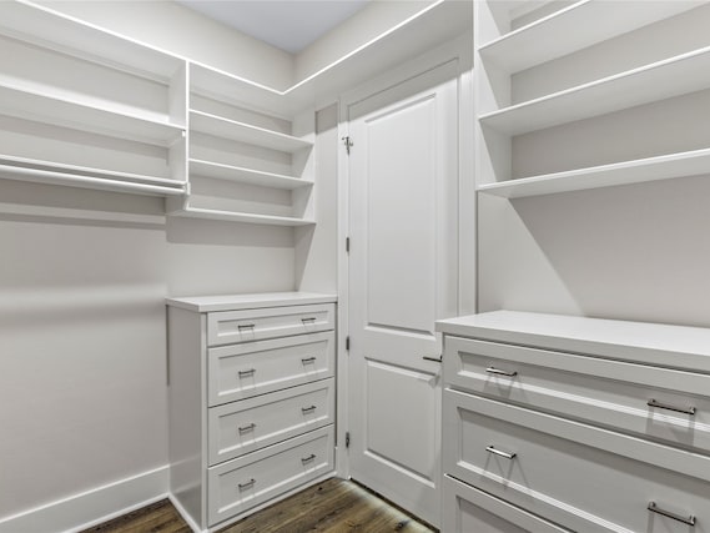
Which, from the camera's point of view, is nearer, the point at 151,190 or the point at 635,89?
the point at 635,89

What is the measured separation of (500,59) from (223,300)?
5.60 feet

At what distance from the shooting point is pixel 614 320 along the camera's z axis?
4.65 ft

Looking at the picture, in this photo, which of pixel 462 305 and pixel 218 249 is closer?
pixel 462 305

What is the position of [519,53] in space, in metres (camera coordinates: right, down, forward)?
(0.63, -0.81, 1.50)

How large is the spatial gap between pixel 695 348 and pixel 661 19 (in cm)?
110

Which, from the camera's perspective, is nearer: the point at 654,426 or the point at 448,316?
the point at 654,426

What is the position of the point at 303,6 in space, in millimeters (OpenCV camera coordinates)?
(-301, -1524, 2314)

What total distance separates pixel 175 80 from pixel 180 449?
1975 mm

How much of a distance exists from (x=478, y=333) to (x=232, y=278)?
1665mm

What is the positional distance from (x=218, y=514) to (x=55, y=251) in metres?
1.47

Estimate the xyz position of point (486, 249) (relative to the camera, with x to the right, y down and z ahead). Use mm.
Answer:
(580, -77, 1748)

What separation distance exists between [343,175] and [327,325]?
0.90m

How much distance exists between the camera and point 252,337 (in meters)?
2.00

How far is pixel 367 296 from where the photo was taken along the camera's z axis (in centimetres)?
222

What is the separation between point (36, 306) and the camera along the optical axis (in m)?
1.82

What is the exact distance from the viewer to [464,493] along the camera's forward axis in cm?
133

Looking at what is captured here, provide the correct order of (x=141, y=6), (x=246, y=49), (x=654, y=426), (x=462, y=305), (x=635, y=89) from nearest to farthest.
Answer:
(x=654, y=426)
(x=635, y=89)
(x=462, y=305)
(x=141, y=6)
(x=246, y=49)

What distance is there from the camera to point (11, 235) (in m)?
1.76

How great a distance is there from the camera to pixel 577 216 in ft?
4.96

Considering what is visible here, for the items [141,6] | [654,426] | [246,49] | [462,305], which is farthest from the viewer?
[246,49]

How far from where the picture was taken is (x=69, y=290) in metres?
1.90

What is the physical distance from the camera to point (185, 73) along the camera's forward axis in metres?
2.02
